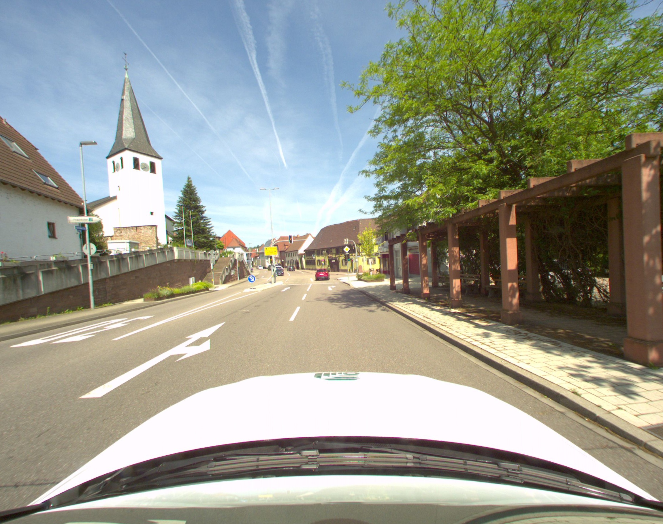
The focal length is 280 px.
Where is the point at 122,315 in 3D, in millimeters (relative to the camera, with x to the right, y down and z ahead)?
(-9010, 2265, 12031)

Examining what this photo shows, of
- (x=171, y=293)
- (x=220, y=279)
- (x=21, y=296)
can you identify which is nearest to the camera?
(x=21, y=296)

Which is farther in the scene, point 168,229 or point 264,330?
point 168,229

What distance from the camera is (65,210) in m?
20.2

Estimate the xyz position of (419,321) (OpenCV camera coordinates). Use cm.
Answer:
(235, 157, 741)

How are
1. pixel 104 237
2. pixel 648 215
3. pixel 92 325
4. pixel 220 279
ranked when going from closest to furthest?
pixel 648 215, pixel 92 325, pixel 104 237, pixel 220 279

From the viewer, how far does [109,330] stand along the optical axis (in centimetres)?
799

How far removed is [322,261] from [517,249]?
55.1 metres

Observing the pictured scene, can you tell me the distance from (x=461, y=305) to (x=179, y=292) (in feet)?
65.4

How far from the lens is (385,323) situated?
7561 millimetres

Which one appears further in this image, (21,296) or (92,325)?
(21,296)

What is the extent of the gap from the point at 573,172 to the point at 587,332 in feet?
8.34

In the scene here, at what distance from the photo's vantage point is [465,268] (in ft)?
43.5

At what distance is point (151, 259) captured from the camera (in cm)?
2278

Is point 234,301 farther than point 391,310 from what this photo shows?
Yes

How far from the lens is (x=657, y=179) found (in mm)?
4528

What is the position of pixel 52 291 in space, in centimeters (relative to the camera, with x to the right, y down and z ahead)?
(-1196, 127, 1202)

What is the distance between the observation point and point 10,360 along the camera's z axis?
17.2 feet

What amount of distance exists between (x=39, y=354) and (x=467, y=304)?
10.9 meters

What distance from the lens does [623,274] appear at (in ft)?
22.1

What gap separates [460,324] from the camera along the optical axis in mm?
6589

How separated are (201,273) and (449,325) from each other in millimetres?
39609

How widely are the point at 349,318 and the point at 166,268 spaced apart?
24240 millimetres
